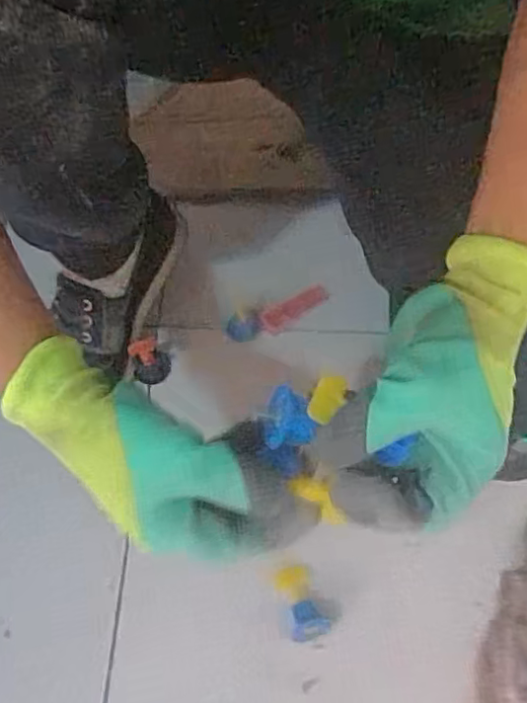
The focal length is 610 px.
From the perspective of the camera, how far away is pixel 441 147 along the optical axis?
0.417 m

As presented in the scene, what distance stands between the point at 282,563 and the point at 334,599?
0.048 metres

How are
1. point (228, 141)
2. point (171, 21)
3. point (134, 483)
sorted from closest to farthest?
point (134, 483)
point (171, 21)
point (228, 141)

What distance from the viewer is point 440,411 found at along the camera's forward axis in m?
0.297

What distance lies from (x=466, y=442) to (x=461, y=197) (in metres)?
0.199

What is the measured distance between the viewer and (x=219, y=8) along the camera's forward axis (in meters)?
0.393

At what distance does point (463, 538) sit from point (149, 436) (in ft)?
1.014

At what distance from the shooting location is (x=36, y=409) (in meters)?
0.307

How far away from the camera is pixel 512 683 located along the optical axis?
0.412 m

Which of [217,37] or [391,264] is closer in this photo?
[217,37]

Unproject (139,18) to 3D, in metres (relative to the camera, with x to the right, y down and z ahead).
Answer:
(-0.078, -0.208, 0.385)

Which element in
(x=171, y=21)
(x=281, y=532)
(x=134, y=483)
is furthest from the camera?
(x=171, y=21)

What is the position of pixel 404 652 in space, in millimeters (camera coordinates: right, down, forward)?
(107, 229, 458)

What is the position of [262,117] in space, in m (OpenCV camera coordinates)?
(-0.002, -0.227, 0.599)

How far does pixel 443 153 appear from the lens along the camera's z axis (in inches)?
16.46

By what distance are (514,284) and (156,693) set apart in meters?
0.377

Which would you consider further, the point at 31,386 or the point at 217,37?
the point at 217,37

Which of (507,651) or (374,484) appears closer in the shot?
(374,484)

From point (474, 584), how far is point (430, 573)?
1.33 inches

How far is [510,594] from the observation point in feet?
1.526

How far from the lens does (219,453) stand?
0.997 feet

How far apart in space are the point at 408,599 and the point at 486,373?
25.5 centimetres

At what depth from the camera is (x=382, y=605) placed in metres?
0.473
